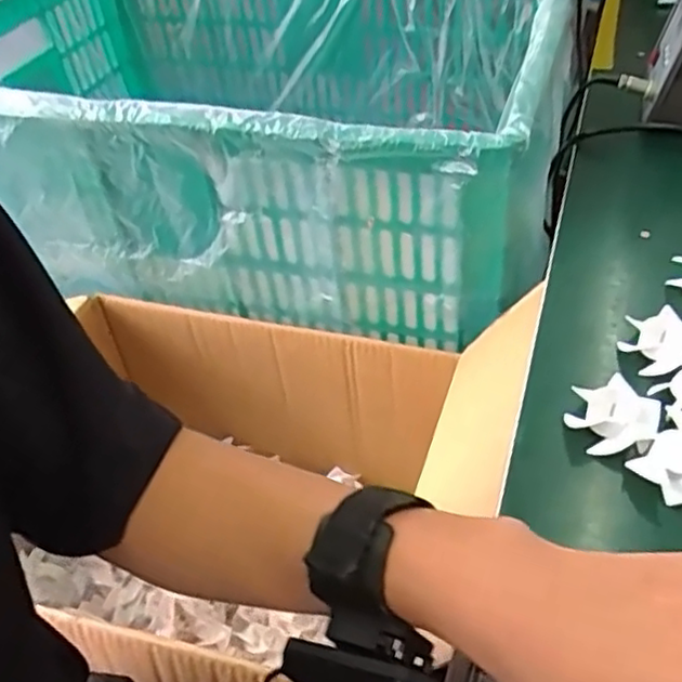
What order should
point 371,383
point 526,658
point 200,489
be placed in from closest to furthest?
point 526,658 → point 200,489 → point 371,383

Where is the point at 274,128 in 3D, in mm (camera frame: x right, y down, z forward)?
(-51, -166, 571)

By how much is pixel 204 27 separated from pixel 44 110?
0.475 metres

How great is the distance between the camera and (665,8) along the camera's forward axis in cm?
83.1

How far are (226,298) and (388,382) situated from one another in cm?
18.5

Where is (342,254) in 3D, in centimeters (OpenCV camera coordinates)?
(0.2, -7.7, 64.9)

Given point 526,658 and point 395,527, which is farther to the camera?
point 395,527

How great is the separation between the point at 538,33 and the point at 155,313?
0.455m

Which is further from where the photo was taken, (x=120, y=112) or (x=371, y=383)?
(x=371, y=383)

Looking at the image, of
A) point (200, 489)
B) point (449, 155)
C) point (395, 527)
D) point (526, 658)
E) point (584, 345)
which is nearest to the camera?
point (526, 658)

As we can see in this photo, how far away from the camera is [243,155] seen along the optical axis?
24.19 inches

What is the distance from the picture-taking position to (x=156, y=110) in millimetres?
602

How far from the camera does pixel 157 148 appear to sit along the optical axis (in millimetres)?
623

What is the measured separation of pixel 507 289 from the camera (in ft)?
2.016

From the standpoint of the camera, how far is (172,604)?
0.665 metres

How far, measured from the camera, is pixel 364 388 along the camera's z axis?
0.701 meters

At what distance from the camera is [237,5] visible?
99.3 centimetres

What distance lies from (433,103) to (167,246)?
444 mm

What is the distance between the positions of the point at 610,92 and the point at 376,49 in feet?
1.323

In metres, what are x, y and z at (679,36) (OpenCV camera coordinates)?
(0.293, -0.264, 0.613)

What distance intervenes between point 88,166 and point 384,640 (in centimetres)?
52.6

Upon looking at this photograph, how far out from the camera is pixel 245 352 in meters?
0.732

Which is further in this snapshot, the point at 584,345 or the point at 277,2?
the point at 277,2
